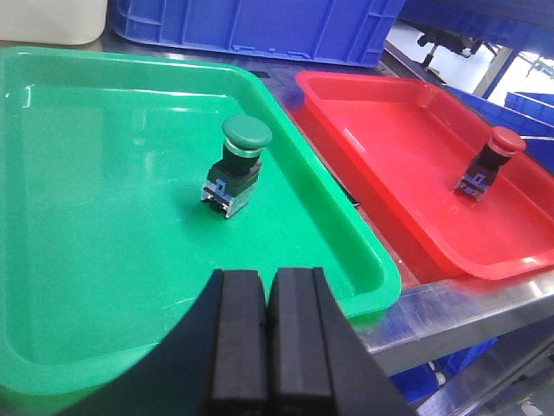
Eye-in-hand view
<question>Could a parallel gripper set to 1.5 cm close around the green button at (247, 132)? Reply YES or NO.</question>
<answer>NO</answer>
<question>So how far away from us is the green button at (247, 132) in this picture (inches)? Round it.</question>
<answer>roughly 12 in</answer>
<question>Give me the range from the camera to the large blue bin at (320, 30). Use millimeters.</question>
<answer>roughly 615 mm</answer>
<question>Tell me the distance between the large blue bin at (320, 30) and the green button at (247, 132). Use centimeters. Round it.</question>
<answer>roughly 37 cm</answer>
